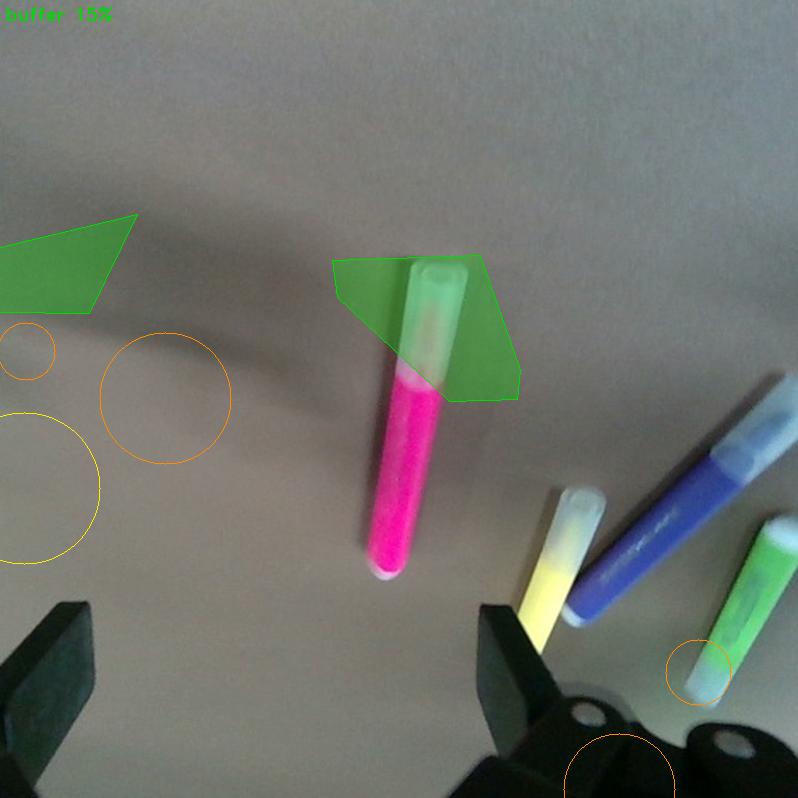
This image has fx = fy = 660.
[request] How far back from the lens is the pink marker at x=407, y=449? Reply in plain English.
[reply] Around 8.4 inches.
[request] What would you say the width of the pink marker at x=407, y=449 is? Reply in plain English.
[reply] Around 0.6 inches, I'd say.
